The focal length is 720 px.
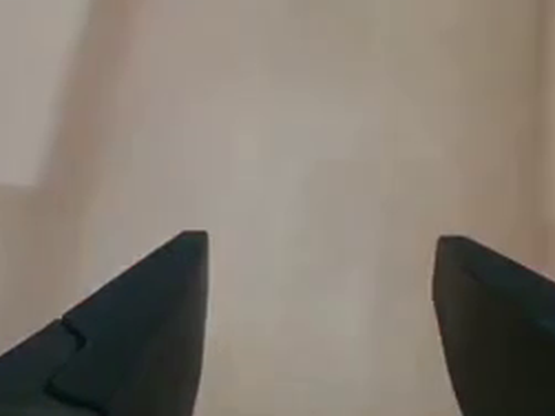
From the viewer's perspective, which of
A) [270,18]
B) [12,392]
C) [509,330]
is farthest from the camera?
[270,18]

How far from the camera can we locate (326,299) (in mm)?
189

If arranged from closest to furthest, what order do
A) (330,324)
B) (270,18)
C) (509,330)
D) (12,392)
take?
(12,392)
(509,330)
(330,324)
(270,18)

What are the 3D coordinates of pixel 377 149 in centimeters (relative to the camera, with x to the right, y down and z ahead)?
(2.8, -1.7, 20.0)

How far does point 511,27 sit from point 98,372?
0.603 ft

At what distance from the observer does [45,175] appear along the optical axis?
0.19 m

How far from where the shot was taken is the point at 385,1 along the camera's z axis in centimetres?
21.2

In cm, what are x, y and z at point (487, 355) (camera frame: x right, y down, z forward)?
(2.6, 1.8, 9.1)

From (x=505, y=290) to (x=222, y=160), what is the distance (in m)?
0.12

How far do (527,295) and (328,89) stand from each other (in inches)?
5.00

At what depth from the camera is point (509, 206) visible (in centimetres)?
19.8

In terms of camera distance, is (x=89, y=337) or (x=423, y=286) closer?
(x=89, y=337)

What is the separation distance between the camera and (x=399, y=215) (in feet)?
0.64

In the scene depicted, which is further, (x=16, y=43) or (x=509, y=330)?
(x=16, y=43)

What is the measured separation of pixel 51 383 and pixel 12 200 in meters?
0.14

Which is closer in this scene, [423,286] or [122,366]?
[122,366]

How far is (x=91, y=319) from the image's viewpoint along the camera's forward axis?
0.246 ft

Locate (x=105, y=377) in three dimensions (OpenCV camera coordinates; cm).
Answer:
(-1.5, 1.4, 6.4)

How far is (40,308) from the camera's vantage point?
185 mm

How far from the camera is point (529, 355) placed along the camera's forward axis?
0.264 feet

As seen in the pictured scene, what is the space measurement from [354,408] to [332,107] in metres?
0.08

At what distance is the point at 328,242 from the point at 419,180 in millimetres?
31

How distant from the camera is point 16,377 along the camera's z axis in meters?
0.06
